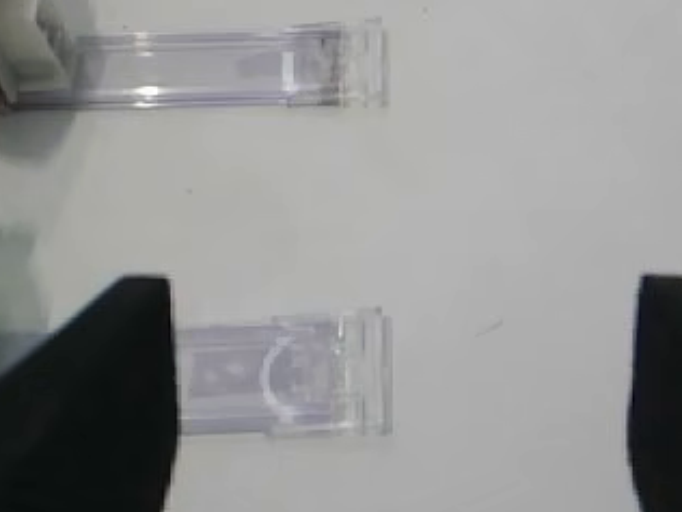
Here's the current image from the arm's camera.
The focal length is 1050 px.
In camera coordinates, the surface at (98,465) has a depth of 9.9 cm.
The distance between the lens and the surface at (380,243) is 36.3 cm.
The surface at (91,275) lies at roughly 36.6 cm from the camera.
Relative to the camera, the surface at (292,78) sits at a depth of 40.2 cm.
